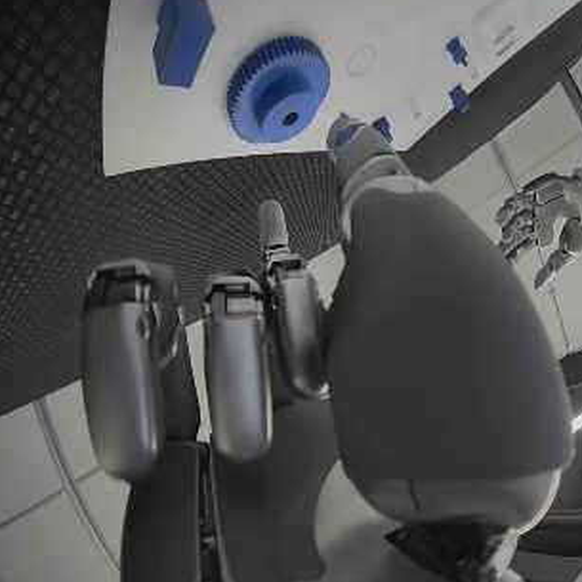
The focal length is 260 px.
Prompt: The surface at [161, 113] or the surface at [563, 163]: which one is farther away from the camera? Return JSON.
Response: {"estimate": "surface at [563, 163]"}

Prompt: quick check: the surface at [149, 39] or the surface at [149, 222] closer to cam? Return JSON.
Response: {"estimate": "surface at [149, 39]"}

Prompt: Is the surface at [166, 67] more than 10cm from where the picture was taken? Return JSON.
Response: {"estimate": false}

Prompt: I need the actual distance from the surface at [166, 67] to the surface at [151, 27], not the on-screen one. (in centimeters) Return JSON.
Response: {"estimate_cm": 2.8}

Prompt: how about the surface at [199, 10], is it farther than 3cm from the camera
Return JSON.
Response: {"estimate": true}

